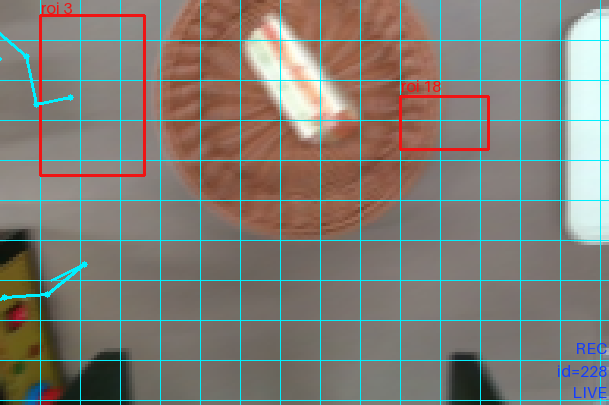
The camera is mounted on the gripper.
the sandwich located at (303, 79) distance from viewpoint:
49.9 centimetres
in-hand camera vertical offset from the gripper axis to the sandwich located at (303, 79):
9.2 centimetres up
